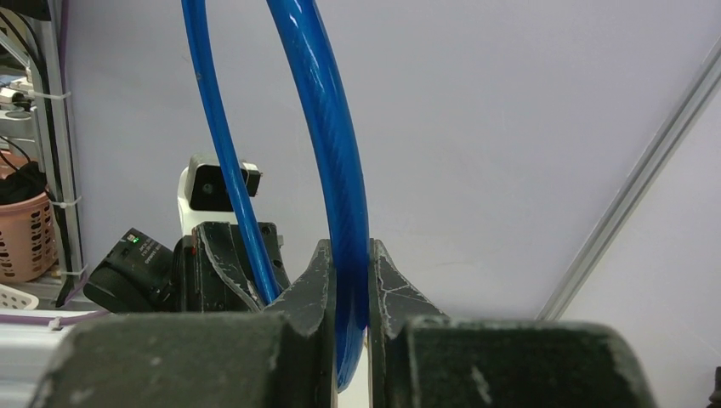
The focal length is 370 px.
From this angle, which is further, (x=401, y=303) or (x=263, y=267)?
(x=263, y=267)

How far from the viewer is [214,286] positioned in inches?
10.16

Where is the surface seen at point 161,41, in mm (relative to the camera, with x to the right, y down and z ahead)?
(-279, -233, 516)

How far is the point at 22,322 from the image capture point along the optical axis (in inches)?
13.75

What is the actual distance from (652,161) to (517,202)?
0.26 metres

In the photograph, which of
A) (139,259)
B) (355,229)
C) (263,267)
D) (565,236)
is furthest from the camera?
(565,236)

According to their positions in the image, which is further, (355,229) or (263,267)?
(263,267)

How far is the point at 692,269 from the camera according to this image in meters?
0.63

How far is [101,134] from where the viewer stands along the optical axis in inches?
22.42

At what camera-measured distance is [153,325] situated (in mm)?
34

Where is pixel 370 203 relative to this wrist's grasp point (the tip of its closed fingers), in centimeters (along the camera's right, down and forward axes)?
(2.3, -2.0, 54.0)

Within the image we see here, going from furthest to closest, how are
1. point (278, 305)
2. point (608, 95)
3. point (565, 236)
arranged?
point (565, 236), point (608, 95), point (278, 305)

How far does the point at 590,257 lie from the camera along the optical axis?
79.8 cm

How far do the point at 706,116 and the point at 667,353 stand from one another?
42.2 centimetres

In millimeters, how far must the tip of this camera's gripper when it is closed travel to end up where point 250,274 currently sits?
130

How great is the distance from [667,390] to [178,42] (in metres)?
0.97

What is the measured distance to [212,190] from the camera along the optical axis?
0.949 feet

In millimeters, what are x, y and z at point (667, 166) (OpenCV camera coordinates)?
(583, -74, 688)

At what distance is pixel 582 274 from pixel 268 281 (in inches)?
32.22

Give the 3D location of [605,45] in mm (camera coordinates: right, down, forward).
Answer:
(404, -261, 595)

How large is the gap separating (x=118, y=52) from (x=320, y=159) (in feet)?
1.87

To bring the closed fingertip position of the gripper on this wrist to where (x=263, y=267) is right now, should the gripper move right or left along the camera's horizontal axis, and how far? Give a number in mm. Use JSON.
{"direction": "left", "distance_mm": 57}

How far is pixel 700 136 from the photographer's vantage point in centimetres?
64.4

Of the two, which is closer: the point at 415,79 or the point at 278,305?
the point at 278,305

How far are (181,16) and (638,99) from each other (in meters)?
0.76

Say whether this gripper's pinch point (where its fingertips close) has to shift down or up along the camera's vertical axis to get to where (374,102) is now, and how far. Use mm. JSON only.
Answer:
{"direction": "up", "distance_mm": 184}

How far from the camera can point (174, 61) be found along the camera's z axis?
0.53 metres
